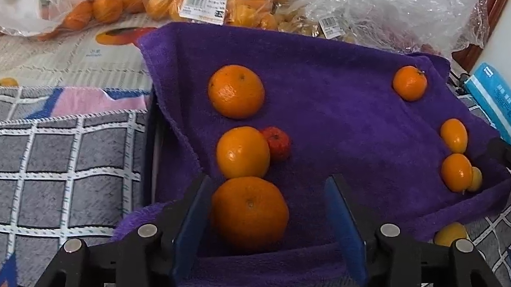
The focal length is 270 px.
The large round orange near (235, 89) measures 4 centimeters across.
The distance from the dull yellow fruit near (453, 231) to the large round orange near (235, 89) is 19 centimeters.
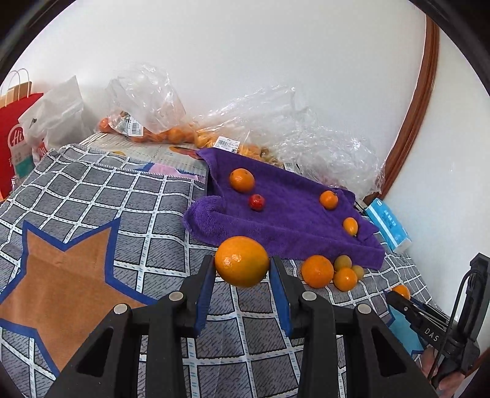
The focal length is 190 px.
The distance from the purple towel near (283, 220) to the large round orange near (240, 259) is 19 centimeters.
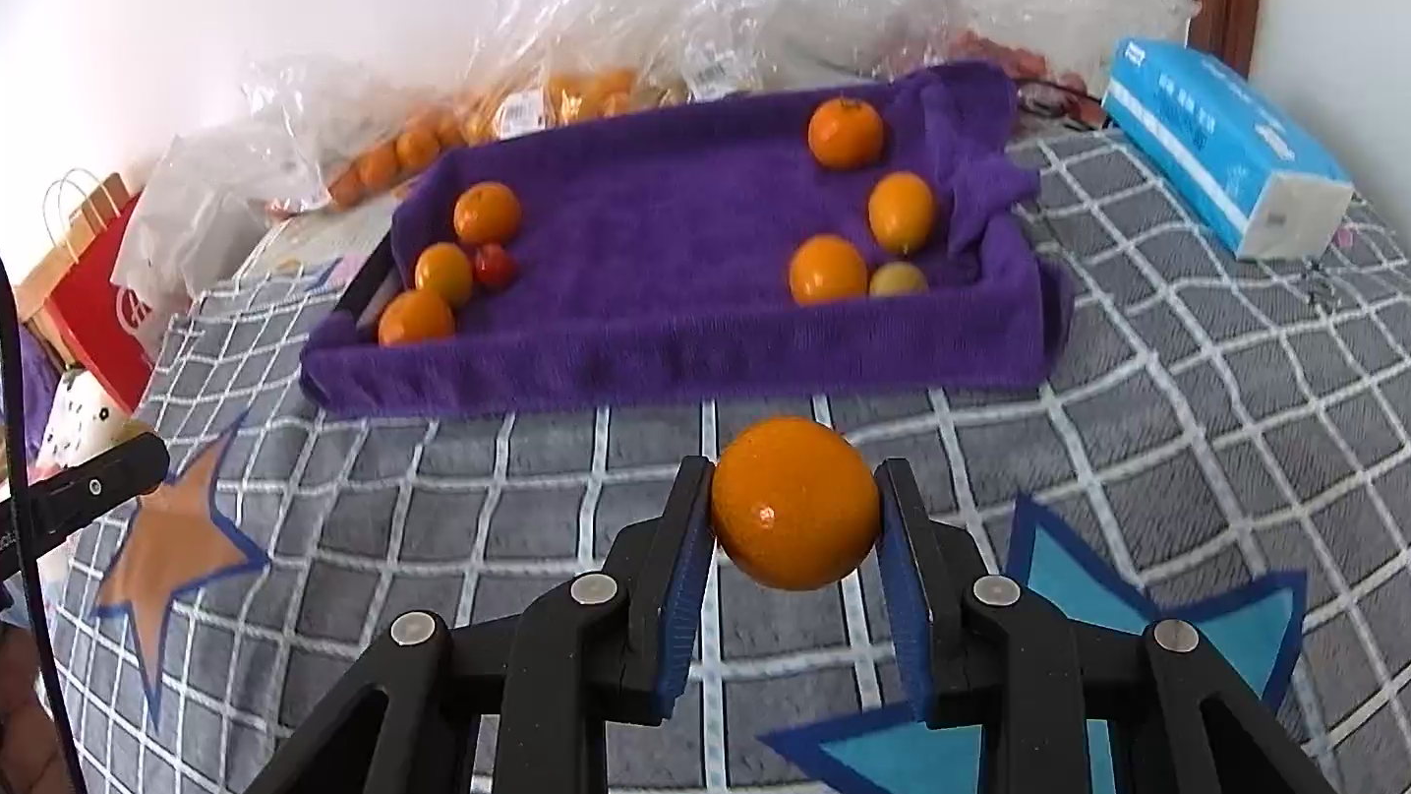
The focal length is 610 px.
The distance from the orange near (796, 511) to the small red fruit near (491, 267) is 25 centimeters.
